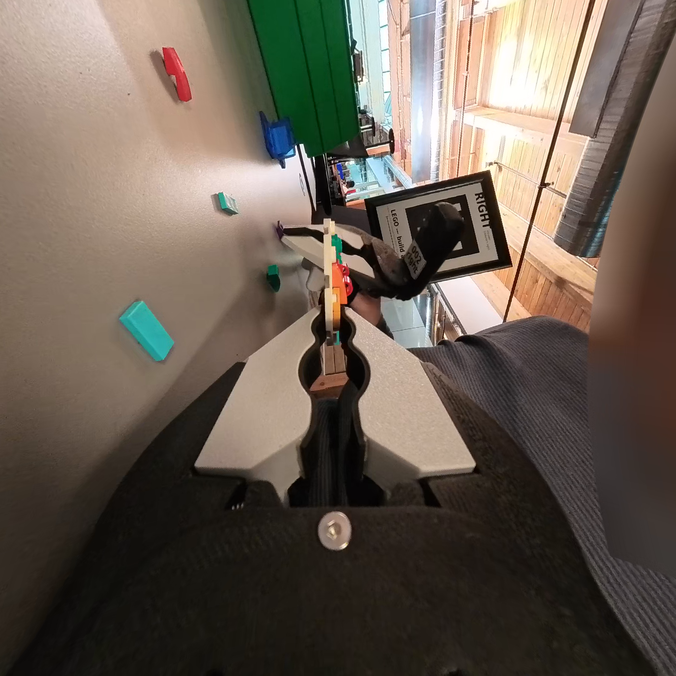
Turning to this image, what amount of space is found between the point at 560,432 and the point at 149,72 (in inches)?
12.76

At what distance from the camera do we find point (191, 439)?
0.229ft

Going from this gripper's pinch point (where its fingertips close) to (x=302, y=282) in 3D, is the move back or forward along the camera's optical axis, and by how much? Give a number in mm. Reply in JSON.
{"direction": "forward", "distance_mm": 186}

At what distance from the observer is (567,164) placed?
10.720 feet

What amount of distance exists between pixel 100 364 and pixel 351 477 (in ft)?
0.585

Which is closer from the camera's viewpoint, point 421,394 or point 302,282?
point 421,394

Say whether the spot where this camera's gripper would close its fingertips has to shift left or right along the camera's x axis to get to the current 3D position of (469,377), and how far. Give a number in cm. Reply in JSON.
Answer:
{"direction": "right", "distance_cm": 13.4}

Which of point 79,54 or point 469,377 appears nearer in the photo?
point 79,54

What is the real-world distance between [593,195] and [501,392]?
9.094 feet

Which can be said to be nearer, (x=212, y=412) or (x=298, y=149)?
(x=212, y=412)

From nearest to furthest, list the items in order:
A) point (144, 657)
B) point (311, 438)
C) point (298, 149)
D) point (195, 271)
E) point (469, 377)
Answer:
point (144, 657), point (311, 438), point (195, 271), point (469, 377), point (298, 149)

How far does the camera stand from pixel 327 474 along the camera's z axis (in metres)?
0.214

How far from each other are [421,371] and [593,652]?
0.063 metres

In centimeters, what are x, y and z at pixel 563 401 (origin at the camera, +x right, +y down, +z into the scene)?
(19.6, 5.5, 24.7)

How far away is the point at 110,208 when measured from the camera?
78 millimetres

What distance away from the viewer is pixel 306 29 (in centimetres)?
31.2

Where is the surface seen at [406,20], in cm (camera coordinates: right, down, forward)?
(112.7, -519.3, 464.6)

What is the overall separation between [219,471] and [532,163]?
5277 mm

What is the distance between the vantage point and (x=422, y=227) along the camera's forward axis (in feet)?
1.031

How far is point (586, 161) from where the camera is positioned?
82.88 inches

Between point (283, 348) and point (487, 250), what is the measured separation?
28.79 inches

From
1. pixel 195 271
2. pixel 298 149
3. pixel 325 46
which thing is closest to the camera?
pixel 195 271

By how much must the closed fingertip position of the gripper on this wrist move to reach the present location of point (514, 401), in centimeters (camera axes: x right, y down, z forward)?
(15.8, 7.2, 10.3)

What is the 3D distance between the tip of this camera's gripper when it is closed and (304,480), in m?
0.127

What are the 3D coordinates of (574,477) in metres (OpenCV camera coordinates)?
(0.164, 0.096, 0.196)

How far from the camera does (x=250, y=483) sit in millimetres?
62

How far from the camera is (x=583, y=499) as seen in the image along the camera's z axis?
18.5cm
